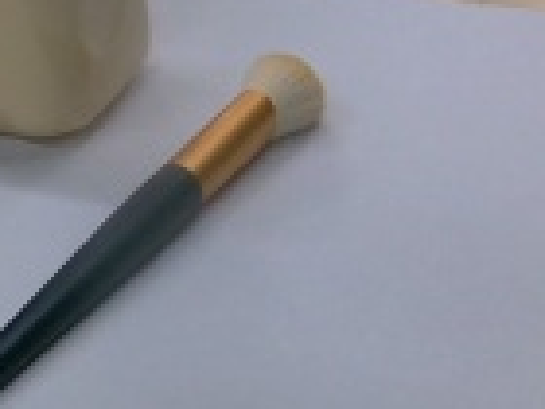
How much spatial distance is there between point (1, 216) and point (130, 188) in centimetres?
4.3

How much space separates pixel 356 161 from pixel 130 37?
0.311 ft

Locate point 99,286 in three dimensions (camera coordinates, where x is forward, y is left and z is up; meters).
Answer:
(0.230, 0.048, -0.023)

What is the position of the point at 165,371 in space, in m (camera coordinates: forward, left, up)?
(0.214, 0.027, -0.042)

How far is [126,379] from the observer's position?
0.694 feet

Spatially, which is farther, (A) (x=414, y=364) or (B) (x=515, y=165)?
(B) (x=515, y=165)

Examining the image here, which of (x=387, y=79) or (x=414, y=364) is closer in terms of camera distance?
(x=414, y=364)

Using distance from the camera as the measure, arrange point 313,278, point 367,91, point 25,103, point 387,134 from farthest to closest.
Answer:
point 367,91
point 387,134
point 25,103
point 313,278

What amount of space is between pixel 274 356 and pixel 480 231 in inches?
3.18

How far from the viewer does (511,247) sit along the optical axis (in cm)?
26.0

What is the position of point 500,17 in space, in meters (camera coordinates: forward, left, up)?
(0.386, -0.094, 0.079)

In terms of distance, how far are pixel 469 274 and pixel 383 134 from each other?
0.242ft

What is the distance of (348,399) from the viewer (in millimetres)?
211

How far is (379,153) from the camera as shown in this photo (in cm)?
29.8

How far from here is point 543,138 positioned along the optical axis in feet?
1.01

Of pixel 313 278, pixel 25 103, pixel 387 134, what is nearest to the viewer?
pixel 313 278

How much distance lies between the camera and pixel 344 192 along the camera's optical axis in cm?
27.9

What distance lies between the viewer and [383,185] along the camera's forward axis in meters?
0.28

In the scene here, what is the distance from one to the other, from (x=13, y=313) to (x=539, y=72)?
0.731ft

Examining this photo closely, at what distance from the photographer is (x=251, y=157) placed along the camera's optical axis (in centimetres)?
28.3

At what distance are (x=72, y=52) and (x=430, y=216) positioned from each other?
0.12 metres

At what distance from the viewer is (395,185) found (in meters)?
0.28
